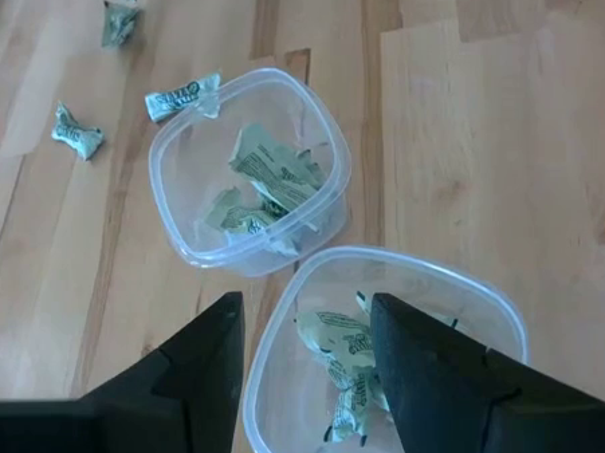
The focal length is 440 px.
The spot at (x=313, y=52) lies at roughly 28 cm from the camera.
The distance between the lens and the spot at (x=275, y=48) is 29 cm.
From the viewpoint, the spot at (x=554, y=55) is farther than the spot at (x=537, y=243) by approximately 3 cm.
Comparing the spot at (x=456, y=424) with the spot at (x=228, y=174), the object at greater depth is the spot at (x=228, y=174).
